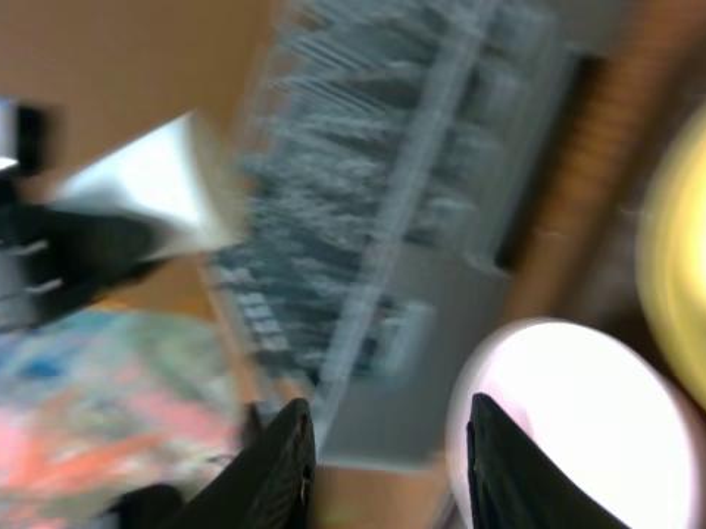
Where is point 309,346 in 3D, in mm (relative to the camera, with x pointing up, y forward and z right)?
(-79, 465, -41)

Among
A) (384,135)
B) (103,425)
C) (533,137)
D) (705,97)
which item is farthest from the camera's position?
(103,425)

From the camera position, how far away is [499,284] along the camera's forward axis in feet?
1.024

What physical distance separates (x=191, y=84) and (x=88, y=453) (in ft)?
2.329

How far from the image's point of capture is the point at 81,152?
0.780 m

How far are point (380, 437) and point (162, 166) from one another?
0.705 ft

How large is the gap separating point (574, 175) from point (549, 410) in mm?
144

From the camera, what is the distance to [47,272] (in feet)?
0.862

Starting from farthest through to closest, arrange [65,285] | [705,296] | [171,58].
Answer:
[171,58]
[65,285]
[705,296]

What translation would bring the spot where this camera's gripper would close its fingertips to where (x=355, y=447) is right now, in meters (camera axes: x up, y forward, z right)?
(-0.085, 0.218, -0.004)

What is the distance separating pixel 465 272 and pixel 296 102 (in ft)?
1.437

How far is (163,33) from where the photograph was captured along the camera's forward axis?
29.32 inches

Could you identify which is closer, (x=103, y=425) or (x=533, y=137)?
(x=533, y=137)

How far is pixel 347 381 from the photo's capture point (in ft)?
0.973

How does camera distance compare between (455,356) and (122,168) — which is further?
(455,356)

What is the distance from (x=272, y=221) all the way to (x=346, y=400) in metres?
0.420

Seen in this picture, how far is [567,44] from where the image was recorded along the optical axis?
27.8 centimetres

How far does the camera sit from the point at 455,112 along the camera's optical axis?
270 millimetres

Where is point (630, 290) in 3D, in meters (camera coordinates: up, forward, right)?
(-0.014, 0.242, 0.146)

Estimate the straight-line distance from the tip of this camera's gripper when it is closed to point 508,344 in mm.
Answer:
165

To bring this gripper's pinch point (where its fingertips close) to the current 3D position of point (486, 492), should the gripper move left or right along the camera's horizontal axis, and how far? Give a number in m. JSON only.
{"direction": "right", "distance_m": 0.017}

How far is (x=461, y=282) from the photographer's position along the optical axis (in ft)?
0.991

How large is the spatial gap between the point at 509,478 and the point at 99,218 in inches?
10.51

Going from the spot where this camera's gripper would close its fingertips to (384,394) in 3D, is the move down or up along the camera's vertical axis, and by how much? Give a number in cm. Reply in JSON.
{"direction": "down", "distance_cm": 5.0}

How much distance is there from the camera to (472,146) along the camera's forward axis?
280 millimetres

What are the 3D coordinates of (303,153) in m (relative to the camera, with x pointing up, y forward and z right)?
(0.151, 0.655, -0.066)
